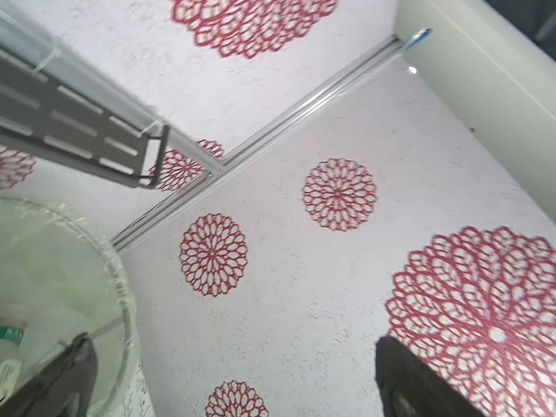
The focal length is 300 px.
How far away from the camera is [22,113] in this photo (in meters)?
0.300

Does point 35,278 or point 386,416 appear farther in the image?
point 35,278

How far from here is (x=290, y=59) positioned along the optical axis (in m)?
0.581

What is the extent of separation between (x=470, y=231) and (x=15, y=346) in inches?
32.26

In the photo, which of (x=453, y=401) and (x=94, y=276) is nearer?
(x=453, y=401)

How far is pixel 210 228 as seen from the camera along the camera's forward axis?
2.664ft

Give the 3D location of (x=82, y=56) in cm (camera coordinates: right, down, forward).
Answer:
(-26.2, -19.1, 35.2)

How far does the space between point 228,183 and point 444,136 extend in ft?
1.726

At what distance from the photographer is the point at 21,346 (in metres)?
0.418

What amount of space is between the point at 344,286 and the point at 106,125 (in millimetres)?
573

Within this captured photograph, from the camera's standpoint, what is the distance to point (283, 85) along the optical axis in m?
0.648

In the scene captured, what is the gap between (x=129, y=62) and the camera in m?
0.398

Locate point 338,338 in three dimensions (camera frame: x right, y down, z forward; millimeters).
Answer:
(127, 266, 695)

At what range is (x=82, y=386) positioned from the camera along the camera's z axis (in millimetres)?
81

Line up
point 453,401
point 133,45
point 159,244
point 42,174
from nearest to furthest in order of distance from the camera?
1. point 453,401
2. point 133,45
3. point 42,174
4. point 159,244

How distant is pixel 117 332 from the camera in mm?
397

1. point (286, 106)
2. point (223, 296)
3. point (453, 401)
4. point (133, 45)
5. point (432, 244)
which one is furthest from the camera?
point (223, 296)

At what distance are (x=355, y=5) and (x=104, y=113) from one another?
48.4 cm

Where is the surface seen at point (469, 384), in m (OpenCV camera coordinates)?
(0.353, 0.305, 0.634)

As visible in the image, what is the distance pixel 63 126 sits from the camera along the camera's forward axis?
1.153 ft

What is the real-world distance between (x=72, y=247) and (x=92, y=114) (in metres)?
0.184

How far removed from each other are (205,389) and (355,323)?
15.95 inches

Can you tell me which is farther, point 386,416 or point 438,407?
point 386,416
